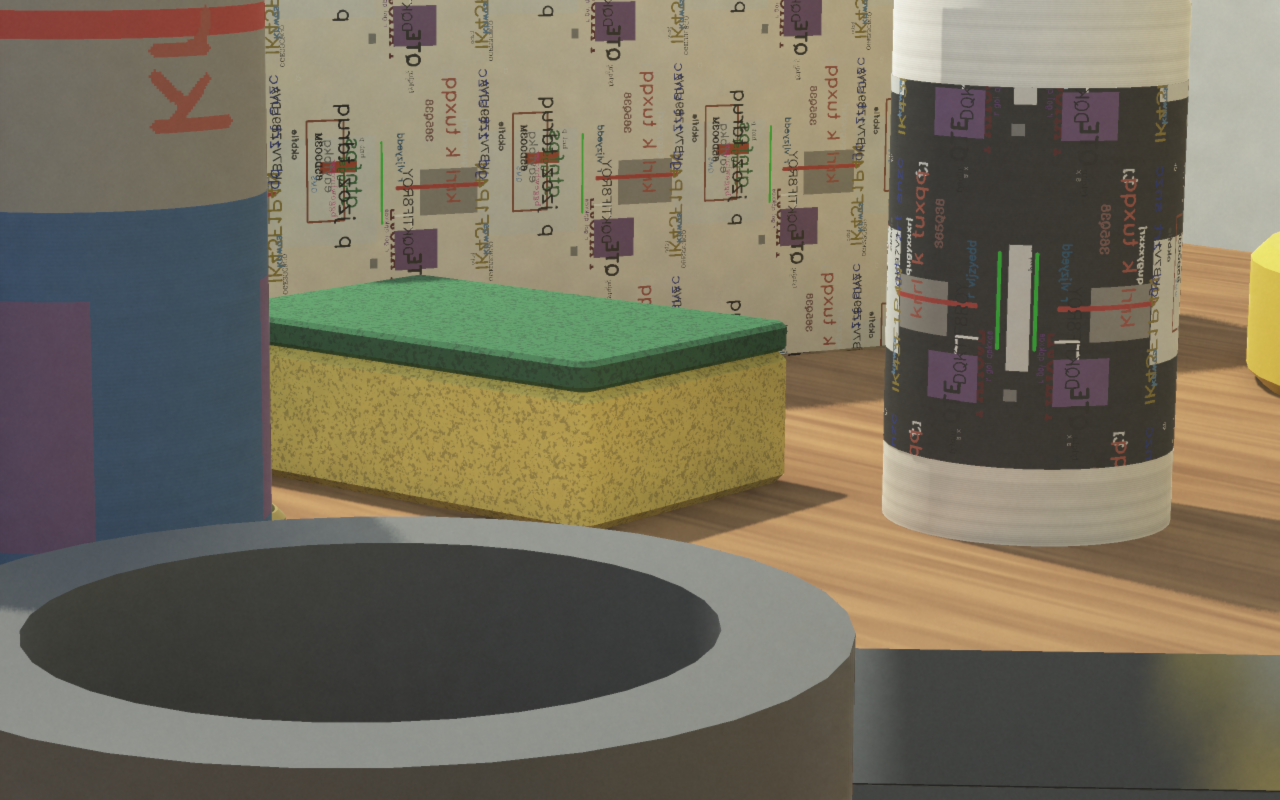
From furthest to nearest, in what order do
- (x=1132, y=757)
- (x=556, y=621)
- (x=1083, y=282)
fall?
(x=1083, y=282), (x=1132, y=757), (x=556, y=621)

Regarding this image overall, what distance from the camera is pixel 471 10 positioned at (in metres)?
0.728

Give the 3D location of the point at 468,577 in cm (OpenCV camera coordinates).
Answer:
(-2.1, 2.2, 36.7)

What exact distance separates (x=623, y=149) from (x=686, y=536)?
0.633 feet

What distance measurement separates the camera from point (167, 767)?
280mm

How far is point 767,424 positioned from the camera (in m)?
0.624

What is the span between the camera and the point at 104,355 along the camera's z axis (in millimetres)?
399

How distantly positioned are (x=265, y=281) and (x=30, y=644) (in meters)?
0.101

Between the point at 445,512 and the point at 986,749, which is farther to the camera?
the point at 445,512

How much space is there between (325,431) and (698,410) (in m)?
0.078

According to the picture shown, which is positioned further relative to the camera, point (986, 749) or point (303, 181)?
point (303, 181)

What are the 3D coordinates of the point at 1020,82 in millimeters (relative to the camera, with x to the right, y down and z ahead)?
(71, -59, 562)

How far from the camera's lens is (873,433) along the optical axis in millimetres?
686

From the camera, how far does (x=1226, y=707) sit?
44.2 cm

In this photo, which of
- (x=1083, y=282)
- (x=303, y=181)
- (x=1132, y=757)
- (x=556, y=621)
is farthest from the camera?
(x=303, y=181)

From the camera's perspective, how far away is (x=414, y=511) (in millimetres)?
603

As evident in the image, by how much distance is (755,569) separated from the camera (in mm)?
355

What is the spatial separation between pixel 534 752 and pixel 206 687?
0.090m

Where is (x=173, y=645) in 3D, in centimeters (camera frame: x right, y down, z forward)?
(-5.5, 2.9, 35.8)

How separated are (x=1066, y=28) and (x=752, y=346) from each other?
0.325 ft

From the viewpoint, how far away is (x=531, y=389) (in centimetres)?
58.5

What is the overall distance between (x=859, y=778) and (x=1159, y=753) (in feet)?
0.145

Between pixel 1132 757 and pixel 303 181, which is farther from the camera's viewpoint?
pixel 303 181
